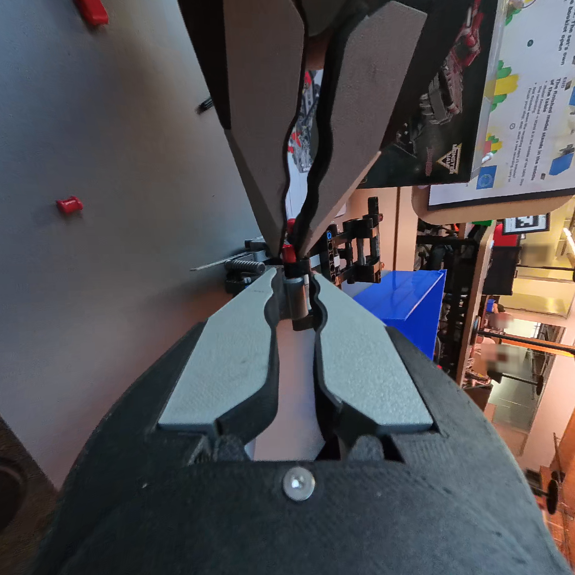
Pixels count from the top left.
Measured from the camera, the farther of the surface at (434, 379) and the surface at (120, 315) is the surface at (120, 315).
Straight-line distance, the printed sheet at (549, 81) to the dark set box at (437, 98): 0.209 meters.
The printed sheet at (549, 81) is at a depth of 0.343 meters.
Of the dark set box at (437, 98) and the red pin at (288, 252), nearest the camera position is the red pin.
